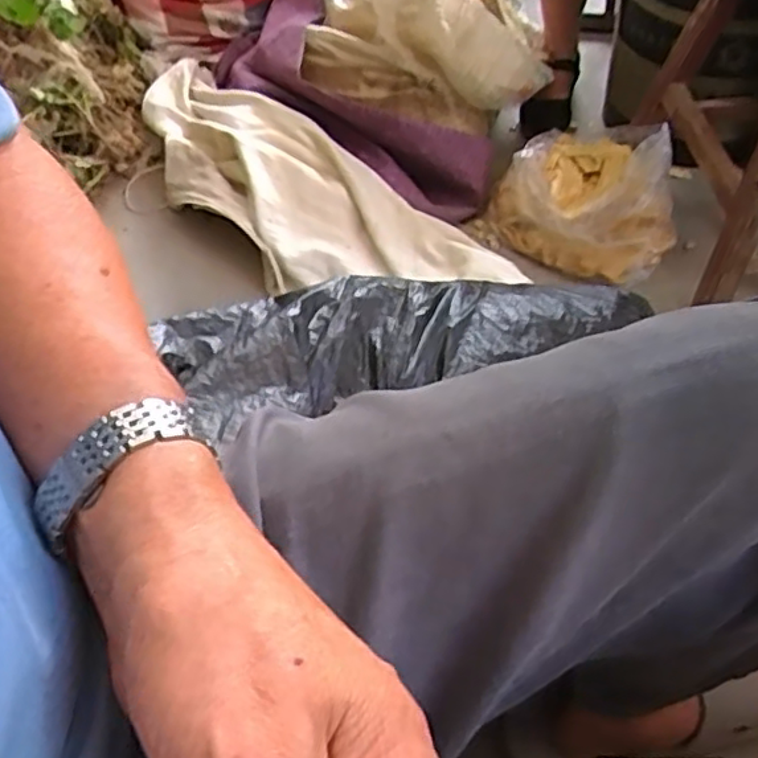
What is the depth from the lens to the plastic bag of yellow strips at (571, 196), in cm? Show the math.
Opposite edges: (465, 228), (675, 228)
Actual size across the view ≈ 29.8 cm
Size in the image = 675 − 465 = 210 px
Focal length ≈ 750 px
Distance = focal length × actual size ÷ size in the image = 750 × 29.8 ÷ 210 = 106.4 cm
